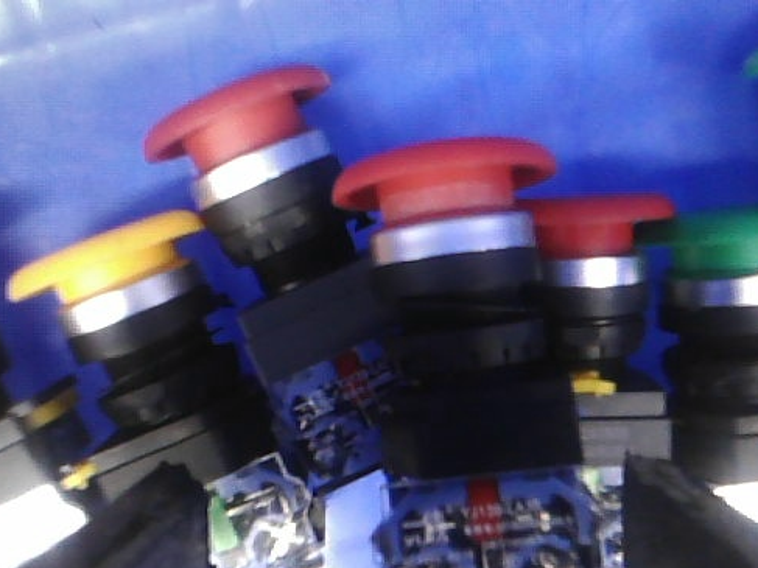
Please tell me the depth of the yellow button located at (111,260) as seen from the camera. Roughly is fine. 6 inches
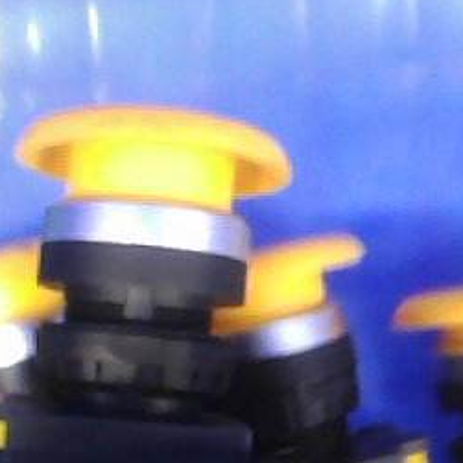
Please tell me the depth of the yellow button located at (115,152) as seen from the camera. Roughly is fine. 5 inches
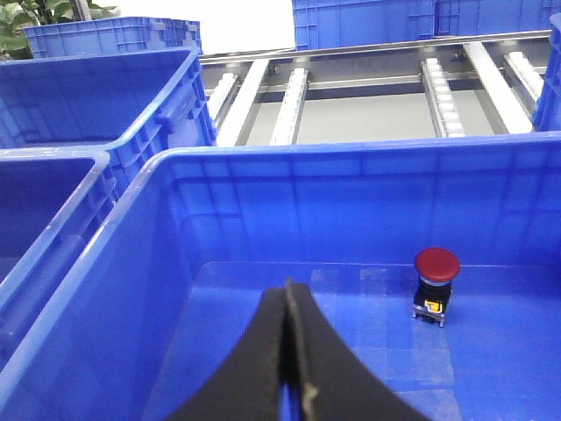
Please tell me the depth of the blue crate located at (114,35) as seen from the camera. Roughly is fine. 59 inches
